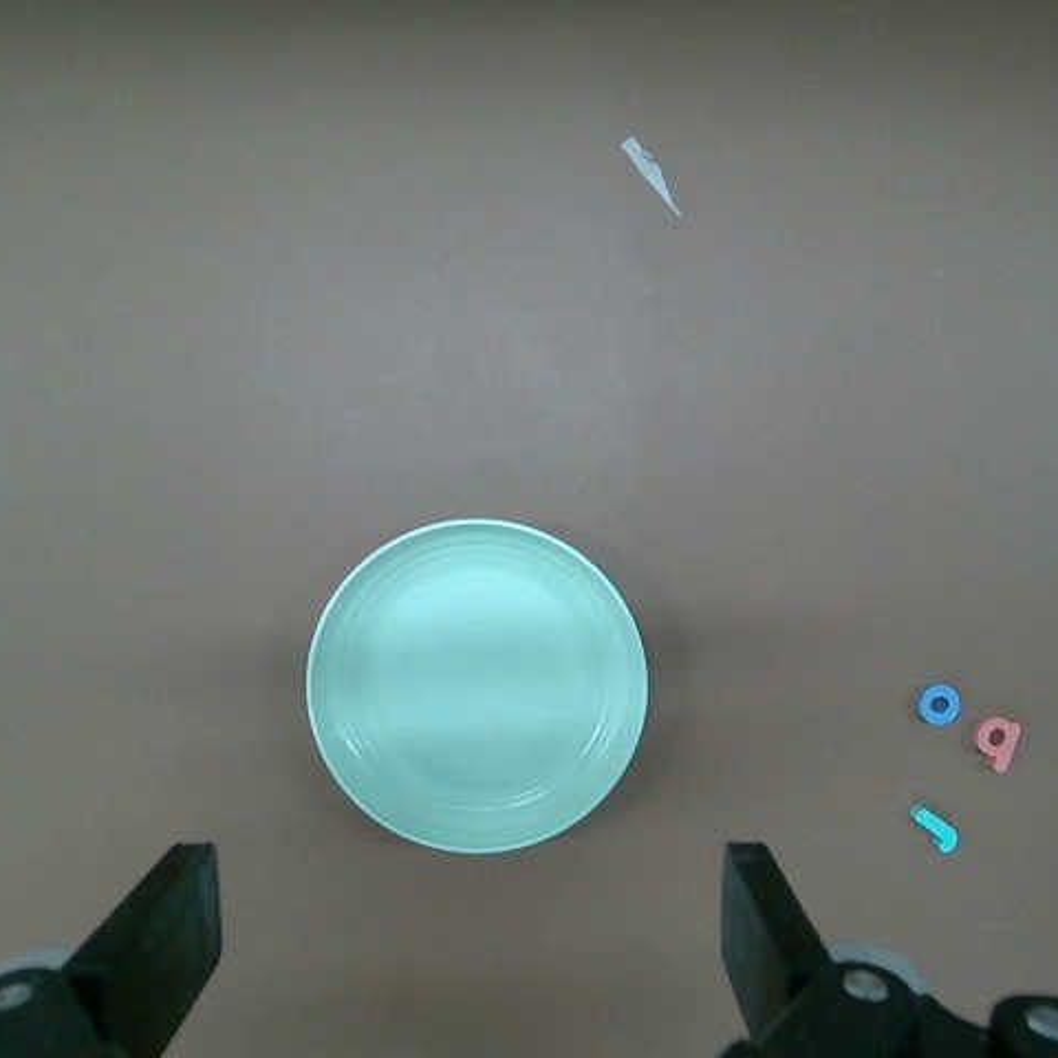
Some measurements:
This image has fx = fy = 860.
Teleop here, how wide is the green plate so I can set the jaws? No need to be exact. 20 centimeters.
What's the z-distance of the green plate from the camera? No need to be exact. 52 centimeters.
